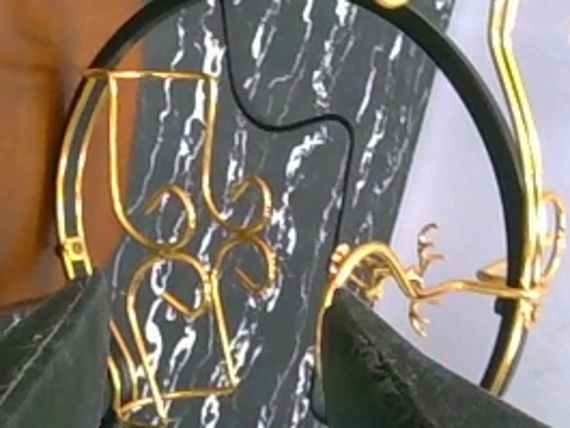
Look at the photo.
### Can you tell if pixel column 457, row 151 is closer to the camera than pixel column 59, row 278?
No.

### What is the distance between the camera and pixel column 183, row 340 in millimetres? Just the number.
660

### Looking at this photo, what's the depth of pixel column 360, row 386 in millimetres? Just the number.
106

### the depth at pixel column 523, row 26 in millimetres? Just the number.
944

### Please give distance of pixel column 523, row 26 from pixel column 220, row 56. [millimetres] Just the number.
462

